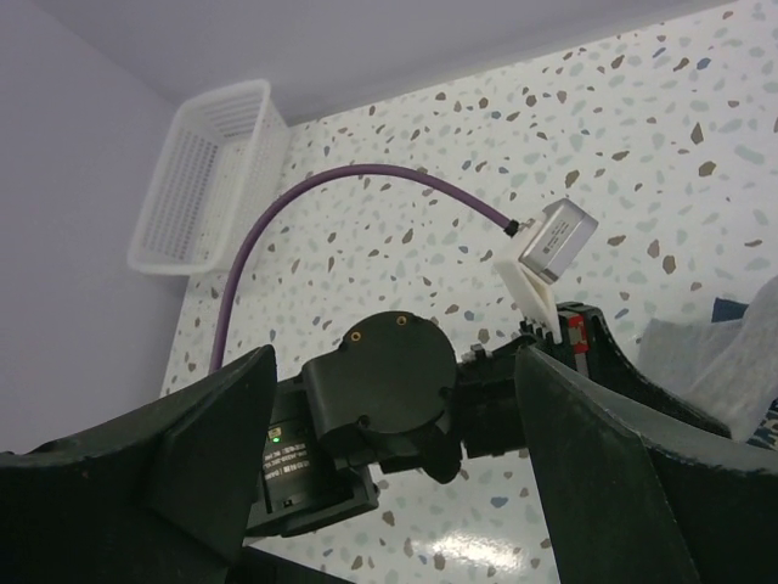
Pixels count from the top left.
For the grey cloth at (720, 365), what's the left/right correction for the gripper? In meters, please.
Right 0.191 m
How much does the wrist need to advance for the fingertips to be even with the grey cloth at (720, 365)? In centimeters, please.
Roughly 6.7 cm
